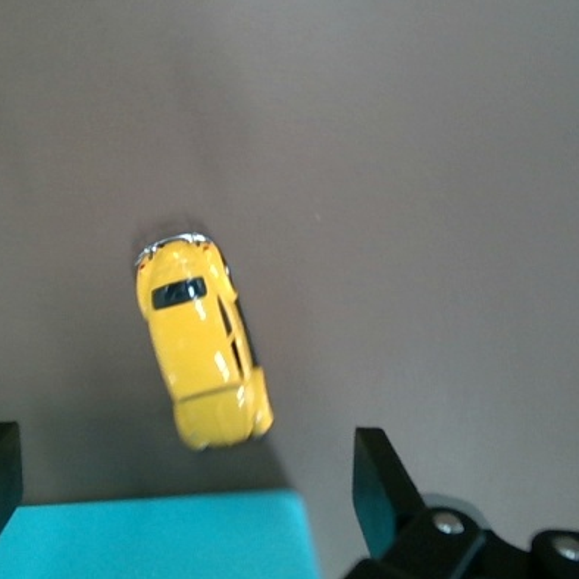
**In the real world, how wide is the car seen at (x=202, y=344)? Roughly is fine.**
The span of the car seen at (x=202, y=344) from edge to edge is 2 inches.

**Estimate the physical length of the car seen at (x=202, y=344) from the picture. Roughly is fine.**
Physically, the car seen at (x=202, y=344) is about 4 inches in length.

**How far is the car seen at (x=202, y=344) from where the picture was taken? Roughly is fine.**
Looking through the camera, the car seen at (x=202, y=344) is about 10 inches away.

